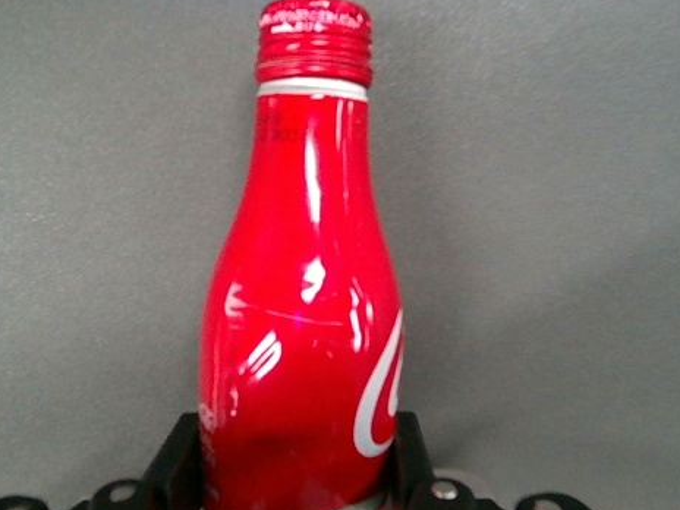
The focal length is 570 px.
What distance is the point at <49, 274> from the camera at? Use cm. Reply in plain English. Depth: 16.9 centimetres.
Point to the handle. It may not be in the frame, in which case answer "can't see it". can't see it
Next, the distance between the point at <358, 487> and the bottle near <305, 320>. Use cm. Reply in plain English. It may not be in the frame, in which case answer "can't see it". roughly 4.0 centimetres
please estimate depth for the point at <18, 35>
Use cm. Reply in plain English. Depth: 15.9 centimetres.
